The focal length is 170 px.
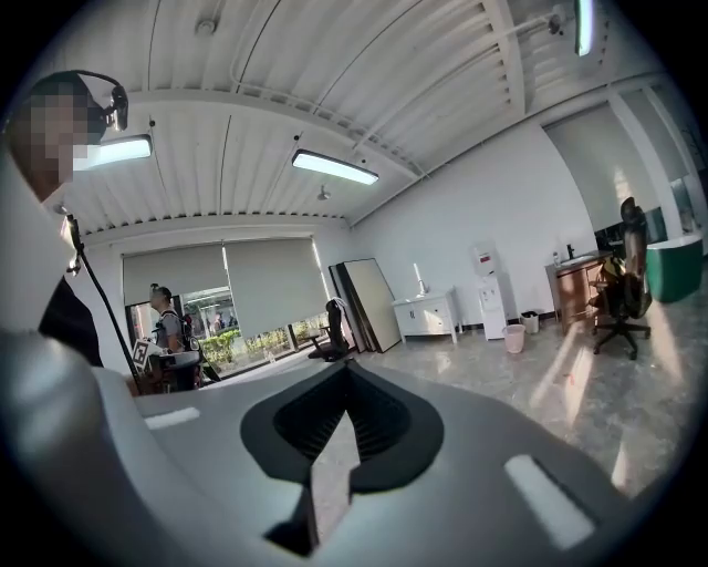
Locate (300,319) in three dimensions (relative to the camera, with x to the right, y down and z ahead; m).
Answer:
(-0.933, 0.722, 3.119)

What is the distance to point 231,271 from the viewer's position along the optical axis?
8.331 ft

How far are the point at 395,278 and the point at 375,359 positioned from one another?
67.07 inches

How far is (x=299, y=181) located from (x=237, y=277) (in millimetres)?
1888

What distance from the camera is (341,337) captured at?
2.511 m

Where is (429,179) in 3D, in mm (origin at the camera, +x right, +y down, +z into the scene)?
(1418, -1787, 2498)

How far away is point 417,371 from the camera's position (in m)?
1.924

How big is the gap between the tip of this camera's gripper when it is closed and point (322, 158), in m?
1.934

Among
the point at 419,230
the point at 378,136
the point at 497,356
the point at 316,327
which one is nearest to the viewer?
the point at 497,356

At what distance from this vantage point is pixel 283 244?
10.643 ft

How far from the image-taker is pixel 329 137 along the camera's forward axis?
1607mm

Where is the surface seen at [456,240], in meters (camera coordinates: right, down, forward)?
(1.753, -0.672, 2.416)

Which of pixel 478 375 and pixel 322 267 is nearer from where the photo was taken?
pixel 478 375

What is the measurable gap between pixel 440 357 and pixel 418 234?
83.59 inches

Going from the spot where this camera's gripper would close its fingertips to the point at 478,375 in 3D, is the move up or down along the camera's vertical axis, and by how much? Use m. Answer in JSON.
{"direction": "down", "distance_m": 0.930}

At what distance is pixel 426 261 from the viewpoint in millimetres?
2907

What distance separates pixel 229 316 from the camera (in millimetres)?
2429

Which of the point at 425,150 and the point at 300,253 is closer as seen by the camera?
the point at 425,150

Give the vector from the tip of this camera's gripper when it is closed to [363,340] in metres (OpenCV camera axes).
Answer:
(0.300, 1.117, 3.130)

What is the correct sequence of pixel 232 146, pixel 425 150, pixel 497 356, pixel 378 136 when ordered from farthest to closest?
pixel 425 150, pixel 378 136, pixel 497 356, pixel 232 146

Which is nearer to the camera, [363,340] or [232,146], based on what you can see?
[232,146]

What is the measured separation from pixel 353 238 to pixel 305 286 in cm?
178.4

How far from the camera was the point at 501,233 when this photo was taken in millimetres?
1862

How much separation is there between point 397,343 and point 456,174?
10.461ft

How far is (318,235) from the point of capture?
358.8cm

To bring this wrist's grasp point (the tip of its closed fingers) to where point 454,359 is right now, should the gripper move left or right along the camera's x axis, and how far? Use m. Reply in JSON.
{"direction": "right", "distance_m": 1.387}

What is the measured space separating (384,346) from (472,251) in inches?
84.26
